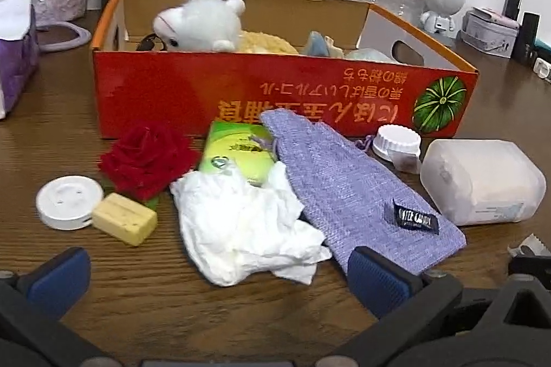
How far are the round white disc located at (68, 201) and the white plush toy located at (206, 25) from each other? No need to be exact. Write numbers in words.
Fifteen centimetres
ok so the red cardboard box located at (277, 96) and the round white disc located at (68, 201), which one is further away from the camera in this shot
The red cardboard box
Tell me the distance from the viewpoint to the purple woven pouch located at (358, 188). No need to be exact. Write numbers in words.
Twenty-five centimetres
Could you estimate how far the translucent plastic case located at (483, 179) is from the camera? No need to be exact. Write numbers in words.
Twenty-three centimetres
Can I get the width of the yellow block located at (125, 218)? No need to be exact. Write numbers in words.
Two centimetres
